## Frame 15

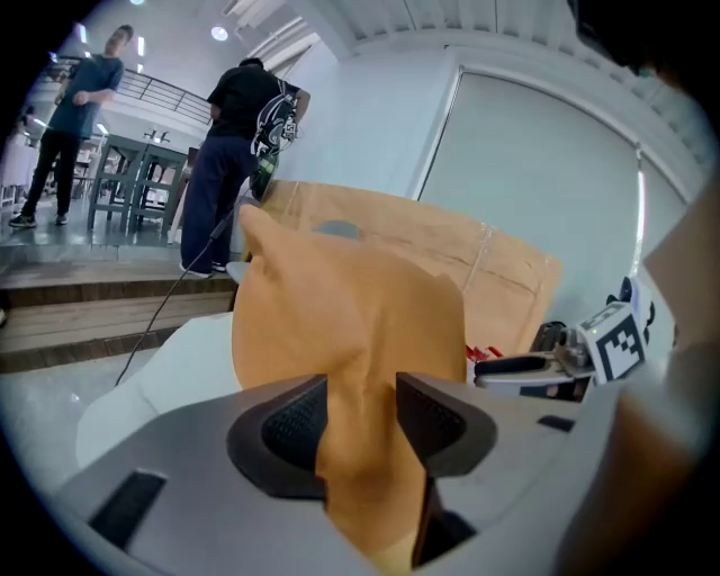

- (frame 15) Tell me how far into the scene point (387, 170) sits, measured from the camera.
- The depth is 84.5 centimetres.
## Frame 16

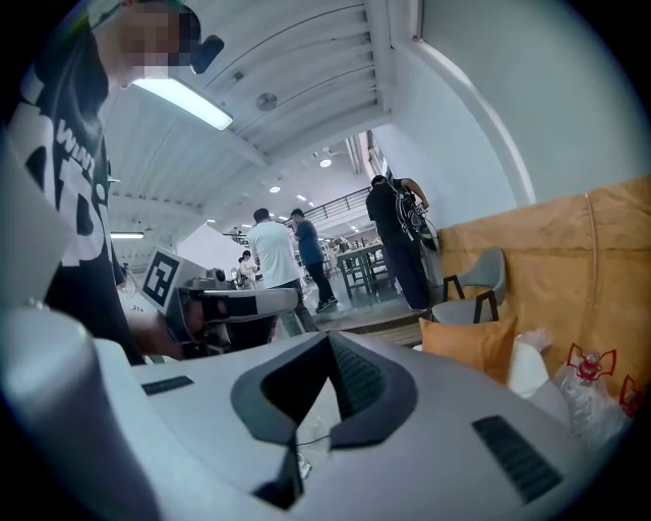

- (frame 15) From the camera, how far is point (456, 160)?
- Depth: 83.6 centimetres.
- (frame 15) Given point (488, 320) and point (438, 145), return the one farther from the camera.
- That would be point (438, 145).
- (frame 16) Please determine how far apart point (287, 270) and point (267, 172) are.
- 164.4 centimetres or so.
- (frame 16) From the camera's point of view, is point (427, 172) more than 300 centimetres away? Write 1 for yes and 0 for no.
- 0
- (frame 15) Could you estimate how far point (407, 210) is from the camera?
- The depth is 78.3 centimetres.
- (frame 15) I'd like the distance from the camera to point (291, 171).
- I'd say 112.9 centimetres.
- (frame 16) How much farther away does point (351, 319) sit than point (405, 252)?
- Depth difference is 38.7 centimetres.
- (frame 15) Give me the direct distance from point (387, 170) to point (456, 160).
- About 46.9 centimetres, straight-line.
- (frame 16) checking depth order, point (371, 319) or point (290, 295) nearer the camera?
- Point (290, 295), by the look of it.
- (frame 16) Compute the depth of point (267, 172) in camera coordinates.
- Roughly 211.6 centimetres from the viewpoint.
